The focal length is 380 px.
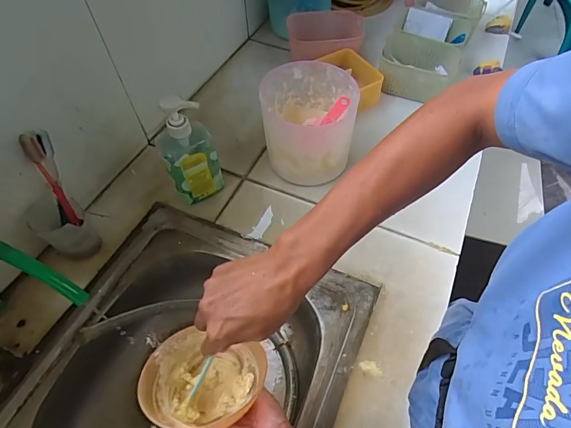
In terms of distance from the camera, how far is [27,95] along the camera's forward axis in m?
0.537

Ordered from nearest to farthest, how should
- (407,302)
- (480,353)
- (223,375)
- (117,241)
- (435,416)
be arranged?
(480,353)
(435,416)
(223,375)
(407,302)
(117,241)

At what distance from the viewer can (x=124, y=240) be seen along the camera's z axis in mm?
648

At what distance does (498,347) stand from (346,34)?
2.676ft

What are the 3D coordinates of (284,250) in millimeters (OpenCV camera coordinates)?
(0, 34, 352)

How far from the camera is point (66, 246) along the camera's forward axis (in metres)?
0.578

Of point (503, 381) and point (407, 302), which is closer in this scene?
point (503, 381)

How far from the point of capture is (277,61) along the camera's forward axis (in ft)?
2.993

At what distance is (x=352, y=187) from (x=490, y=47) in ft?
3.005

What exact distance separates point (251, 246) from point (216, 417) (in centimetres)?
25.6

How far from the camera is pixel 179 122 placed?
56.1 centimetres

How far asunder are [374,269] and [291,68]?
37.1 centimetres

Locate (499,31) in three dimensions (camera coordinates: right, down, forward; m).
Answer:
(0.577, -0.492, 0.971)

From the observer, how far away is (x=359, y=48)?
82.2 centimetres

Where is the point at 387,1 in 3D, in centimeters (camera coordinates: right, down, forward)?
(29.1, -60.0, 104.8)

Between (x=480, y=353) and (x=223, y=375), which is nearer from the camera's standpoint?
(x=480, y=353)

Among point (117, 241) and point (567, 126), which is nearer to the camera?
point (567, 126)

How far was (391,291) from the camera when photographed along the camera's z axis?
1.869 feet

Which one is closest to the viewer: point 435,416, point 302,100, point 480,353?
point 480,353

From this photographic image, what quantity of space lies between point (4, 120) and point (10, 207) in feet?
0.376

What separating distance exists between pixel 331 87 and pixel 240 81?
24.5 centimetres

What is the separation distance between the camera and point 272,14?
0.930 metres

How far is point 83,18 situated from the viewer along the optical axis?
0.541 metres
